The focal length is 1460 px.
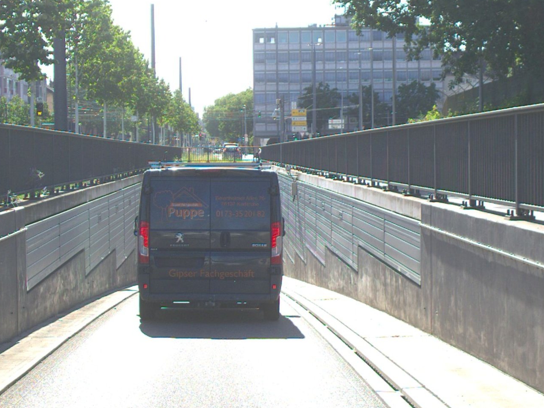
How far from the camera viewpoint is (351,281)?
1188 inches

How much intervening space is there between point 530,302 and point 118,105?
133ft

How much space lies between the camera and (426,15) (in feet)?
197

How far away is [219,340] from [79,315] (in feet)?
14.2

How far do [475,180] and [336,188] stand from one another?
1888cm

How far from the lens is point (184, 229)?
19681 mm

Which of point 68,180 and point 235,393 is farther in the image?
point 68,180

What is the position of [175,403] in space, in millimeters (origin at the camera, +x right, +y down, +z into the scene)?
(-744, 1537, 11274)

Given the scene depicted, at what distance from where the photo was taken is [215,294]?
1969cm

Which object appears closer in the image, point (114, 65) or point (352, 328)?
point (352, 328)

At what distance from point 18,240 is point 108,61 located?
26764mm

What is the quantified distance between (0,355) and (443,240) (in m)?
5.54

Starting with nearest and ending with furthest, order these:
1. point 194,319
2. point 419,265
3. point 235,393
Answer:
point 235,393, point 419,265, point 194,319

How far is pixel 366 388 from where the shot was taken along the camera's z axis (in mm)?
12405

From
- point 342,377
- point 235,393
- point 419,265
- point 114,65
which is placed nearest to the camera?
point 235,393

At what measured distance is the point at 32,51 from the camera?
31.4 meters

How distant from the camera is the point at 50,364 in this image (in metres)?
14.0

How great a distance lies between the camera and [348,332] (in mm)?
18757

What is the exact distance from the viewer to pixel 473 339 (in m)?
15.0

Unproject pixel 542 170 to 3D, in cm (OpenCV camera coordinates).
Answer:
(237, -29, 1285)

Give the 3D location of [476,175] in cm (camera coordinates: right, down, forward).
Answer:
(226, -32, 1625)

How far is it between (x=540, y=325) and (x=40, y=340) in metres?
6.70

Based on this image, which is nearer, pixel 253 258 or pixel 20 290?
pixel 20 290
